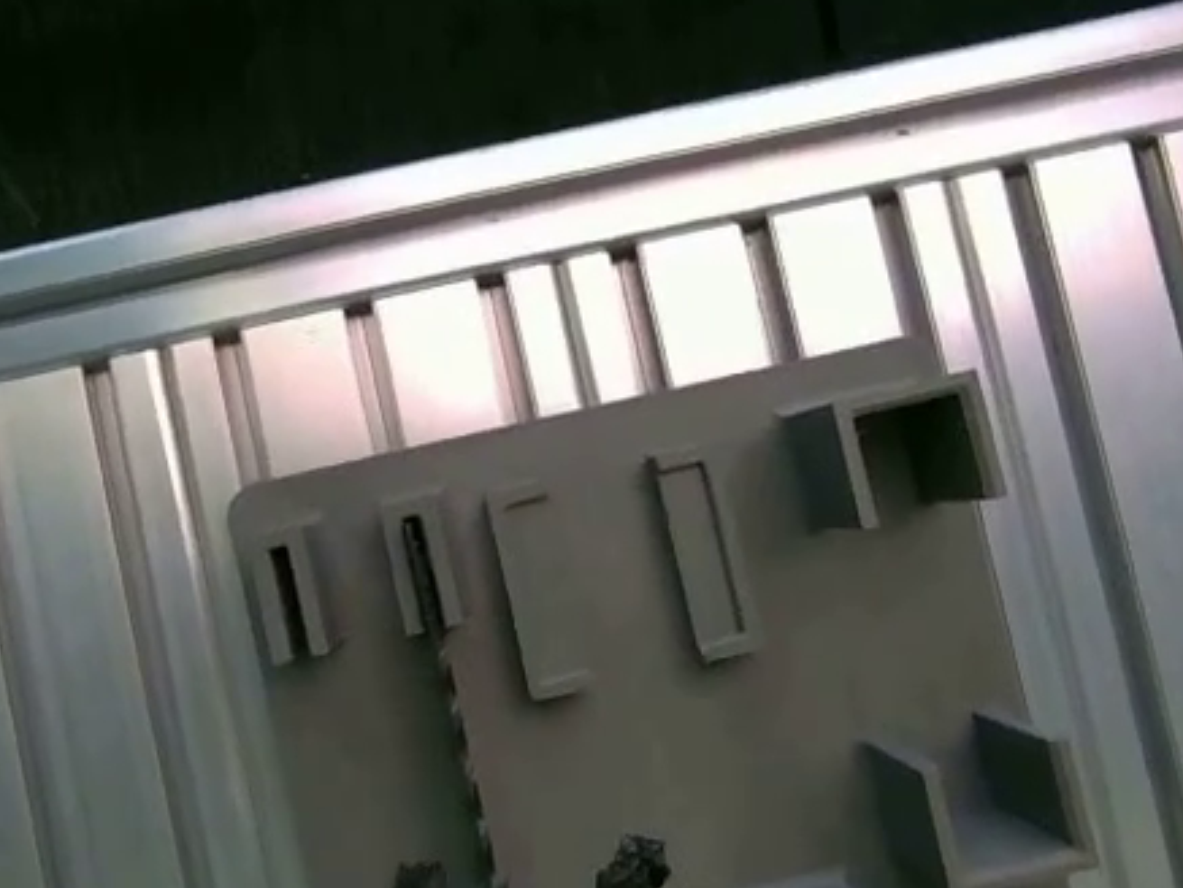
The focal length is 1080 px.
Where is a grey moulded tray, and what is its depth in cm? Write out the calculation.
Location: (680, 661)
Edge pixels: (304, 838), (1017, 678)
Size in pixels = √((1017 - 304)² + (838 - 678)²) = 731 px
Real size ≈ 20.6 cm
Depth = focal length × real size / size in pixels = 1080 × 20.6 / 731 = 30.4 cm
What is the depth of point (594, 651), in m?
0.302
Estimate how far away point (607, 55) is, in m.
1.131
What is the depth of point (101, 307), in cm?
31.6
